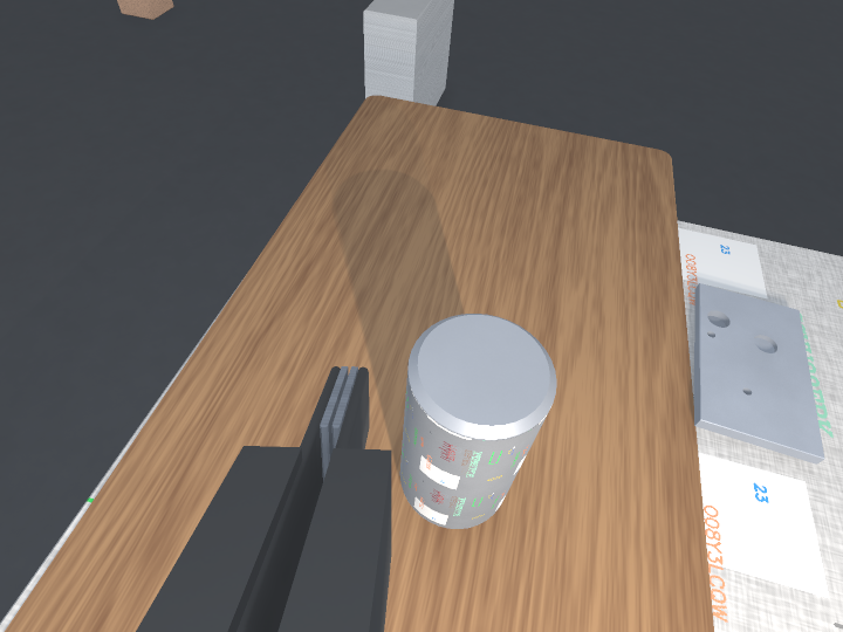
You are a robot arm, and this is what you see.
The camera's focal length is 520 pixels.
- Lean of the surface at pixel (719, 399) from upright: 90 deg
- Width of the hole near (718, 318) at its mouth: 0.7 in
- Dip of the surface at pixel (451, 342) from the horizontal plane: 0 deg
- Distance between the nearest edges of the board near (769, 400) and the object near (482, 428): 5.5 in
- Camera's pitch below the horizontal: 50 deg
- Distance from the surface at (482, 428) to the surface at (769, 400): 10.5 in
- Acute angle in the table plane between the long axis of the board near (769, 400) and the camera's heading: 15 deg
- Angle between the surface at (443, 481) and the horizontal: 90 deg
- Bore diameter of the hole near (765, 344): 0.7 in
